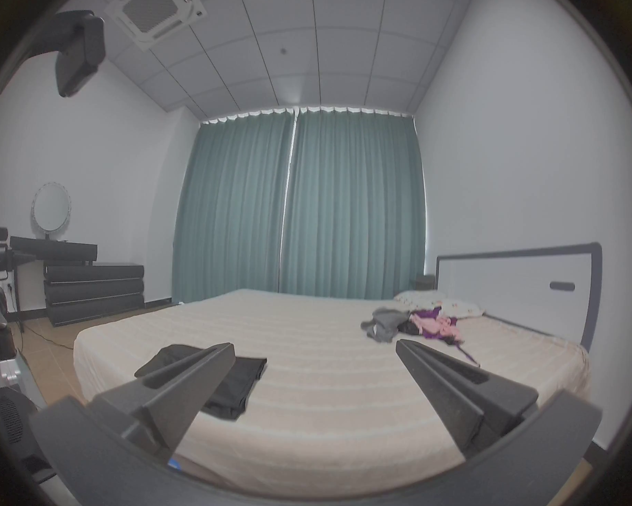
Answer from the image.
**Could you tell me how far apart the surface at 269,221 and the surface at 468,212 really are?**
about 2.01 m

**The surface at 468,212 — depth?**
about 1.18 m

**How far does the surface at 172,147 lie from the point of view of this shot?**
about 1.84 m

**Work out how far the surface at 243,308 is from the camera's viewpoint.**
about 1.03 m

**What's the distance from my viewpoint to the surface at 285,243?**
about 2.04 m

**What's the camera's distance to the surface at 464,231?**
about 1.23 m

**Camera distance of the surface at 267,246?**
about 2.06 m

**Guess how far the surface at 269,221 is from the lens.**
about 2.07 m

